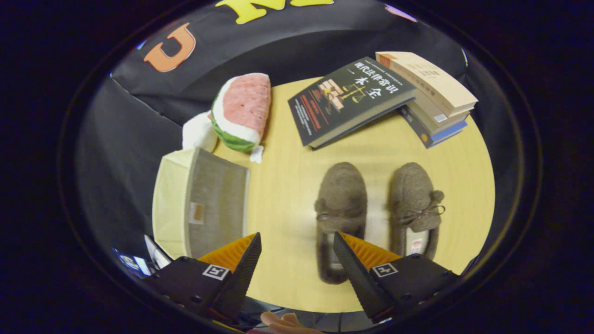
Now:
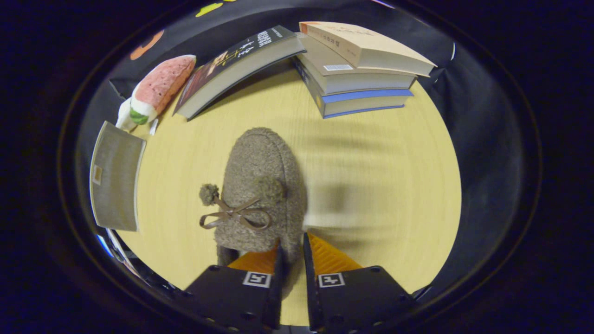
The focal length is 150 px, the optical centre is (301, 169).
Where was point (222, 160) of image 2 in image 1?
[376, 183]
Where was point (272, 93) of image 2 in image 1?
[388, 127]
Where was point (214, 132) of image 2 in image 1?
[357, 161]
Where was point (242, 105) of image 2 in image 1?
[370, 137]
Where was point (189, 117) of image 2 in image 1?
[315, 146]
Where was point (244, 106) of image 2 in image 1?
[372, 138]
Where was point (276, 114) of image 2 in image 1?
[401, 146]
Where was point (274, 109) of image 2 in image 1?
[397, 142]
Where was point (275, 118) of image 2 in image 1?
[401, 149]
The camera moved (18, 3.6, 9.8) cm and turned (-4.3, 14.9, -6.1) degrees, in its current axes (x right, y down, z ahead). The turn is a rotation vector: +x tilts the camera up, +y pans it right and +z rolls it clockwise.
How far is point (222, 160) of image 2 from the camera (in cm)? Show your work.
In image 1: (376, 183)
Lens distortion: too large to triangulate
Depth ≈ 19.3 cm
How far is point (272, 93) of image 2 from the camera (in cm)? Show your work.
In image 1: (388, 127)
Lens distortion: too large to triangulate
Depth ≈ 22.4 cm
